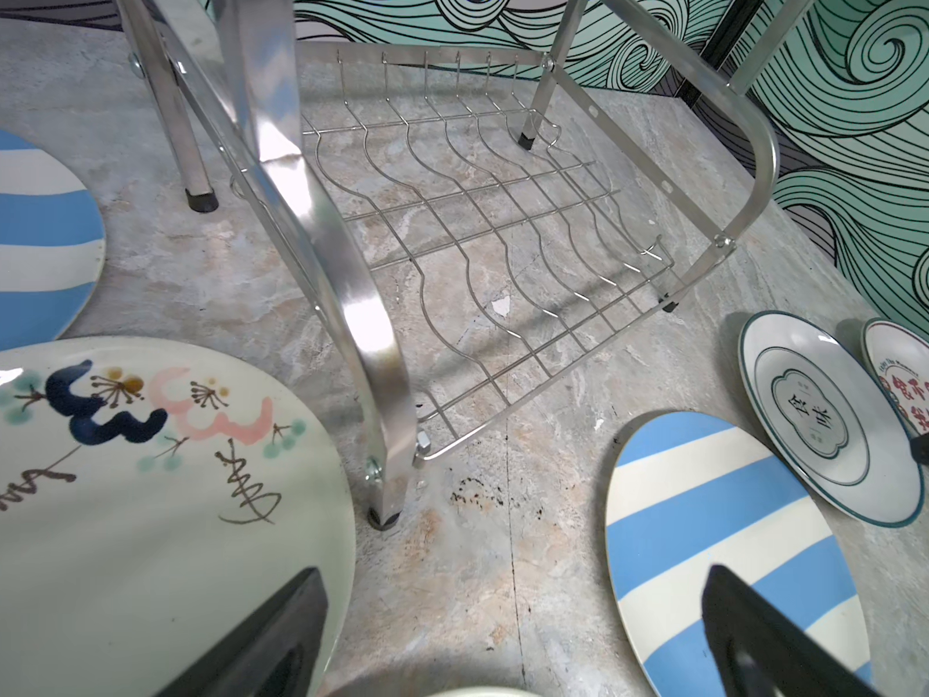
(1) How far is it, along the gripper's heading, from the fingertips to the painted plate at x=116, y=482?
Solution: Estimated 70 mm.
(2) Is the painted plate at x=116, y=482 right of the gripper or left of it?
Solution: I'd say left.
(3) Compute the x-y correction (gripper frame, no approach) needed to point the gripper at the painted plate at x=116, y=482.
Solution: Move 171 mm left and 34 mm down.
